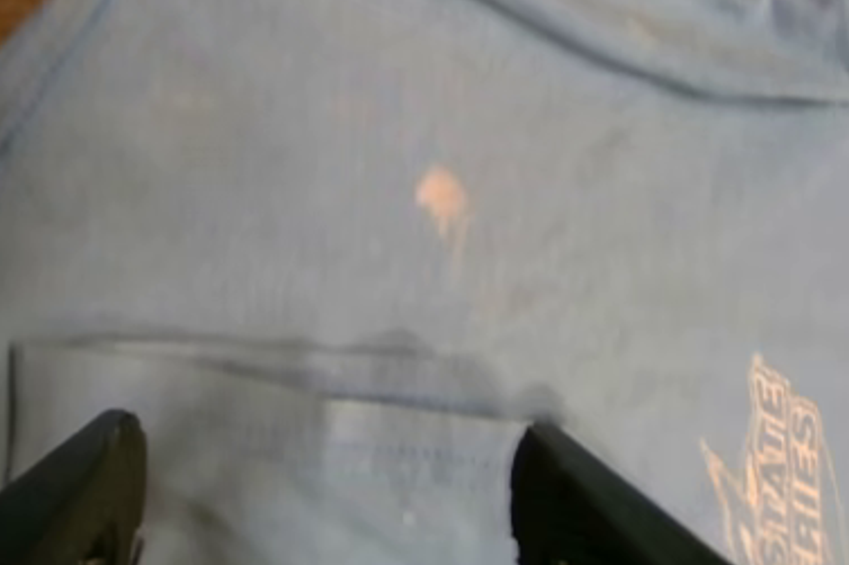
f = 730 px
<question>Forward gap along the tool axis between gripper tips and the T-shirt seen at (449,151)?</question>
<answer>9.8 cm.</answer>
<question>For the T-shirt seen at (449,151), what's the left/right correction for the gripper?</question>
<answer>Right 2.9 cm.</answer>
